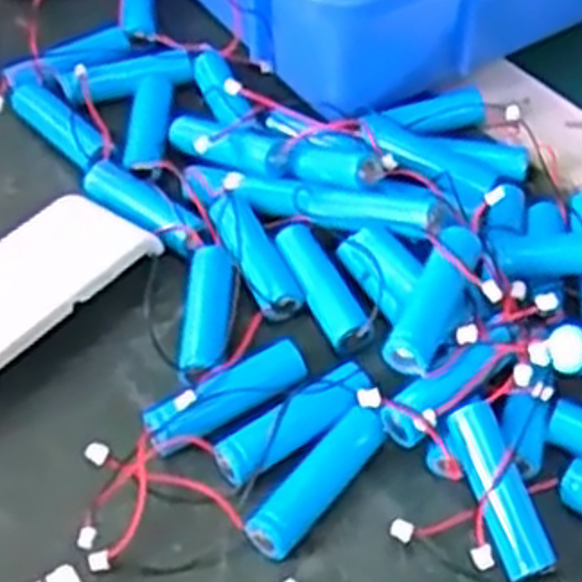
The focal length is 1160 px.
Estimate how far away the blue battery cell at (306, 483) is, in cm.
33.7
